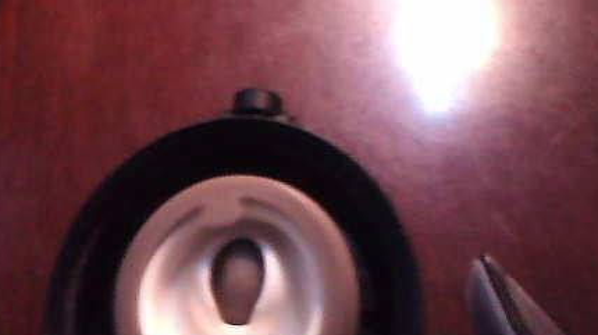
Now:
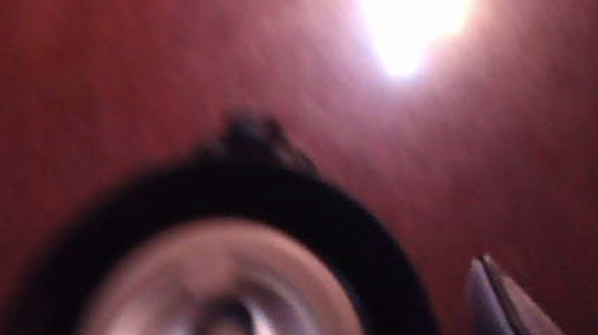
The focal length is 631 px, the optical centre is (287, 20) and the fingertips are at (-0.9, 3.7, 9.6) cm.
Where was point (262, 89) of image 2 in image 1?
[271, 84]
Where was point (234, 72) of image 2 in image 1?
[247, 73]
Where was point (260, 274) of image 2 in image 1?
[269, 214]
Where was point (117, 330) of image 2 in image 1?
[152, 267]
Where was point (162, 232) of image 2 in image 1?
[186, 187]
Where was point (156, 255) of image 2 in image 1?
[182, 202]
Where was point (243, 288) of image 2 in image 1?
[255, 226]
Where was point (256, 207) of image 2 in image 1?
[265, 165]
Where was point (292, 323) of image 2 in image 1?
[296, 257]
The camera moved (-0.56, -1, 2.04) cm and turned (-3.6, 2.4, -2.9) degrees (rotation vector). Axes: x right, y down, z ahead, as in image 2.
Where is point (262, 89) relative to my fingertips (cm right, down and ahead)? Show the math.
In image 1: (271, 84)
Lens distortion: small
Without the rotation = (271, 84) rotated by (3.6, -2.4, 2.9) degrees = (242, 43)
Shift in y = 43 - 89 = -46 px
Pixels from centre = 43 - 20 = 23 px
Depth = (focal length * move down - pixels from centre * move ahead) / shift = (631 * (-1) - 23 * 2.04) / (-46) = (-631 - 46.92) / (-46) = -677.92 / (-46) = 14.7 cm
Right of the camera = (x - centre x) * depth / focal length = (262 - 287) * 14.7 / 631 = -0.6 cm
Down from the camera = (y - centre y) * depth / focal length = (89 - 20) * 14.7 / 631 = 1.6 cm
From the fingertips = (right, down, depth) - fingertips = (-0.6, 1.6, 14.7) - (-0.9, 3.7, 9.6) = (0.3, -2.1, 5.1) cm
Is that point where the fingertips would close? no
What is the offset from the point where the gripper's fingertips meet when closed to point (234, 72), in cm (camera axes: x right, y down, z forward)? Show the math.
In image 1: (247, 73)
Lens distortion: small
Without the rotation = (247, 73) rotated by (3.6, -2.4, 2.9) degrees = (219, 31)
Shift in y = 31 - 72 = -41 px
Pixels from centre = 31 - 20 = 11 px
Depth = (focal length * move down - pixels from centre * move ahead) / shift = (631 * (-1) - 11 * 2.04) / (-41) = (-631 - 22.44) / (-41) = -653.44 / (-41) = 15.9 cm
Right of the camera = (x - centre x) * depth / focal length = (234 - 287) * 15.9 / 631 = -1.3 cm
Down from the camera = (y - centre y) * depth / focal length = (72 - 20) * 15.9 / 631 = 1.3 cm
From the fingertips = (right, down, depth) - fingertips = (-1.3, 1.3, 15.9) - (-0.9, 3.7, 9.6) = (-0.4, -2.4, 6.3) cm
Is that point where the fingertips would close? no
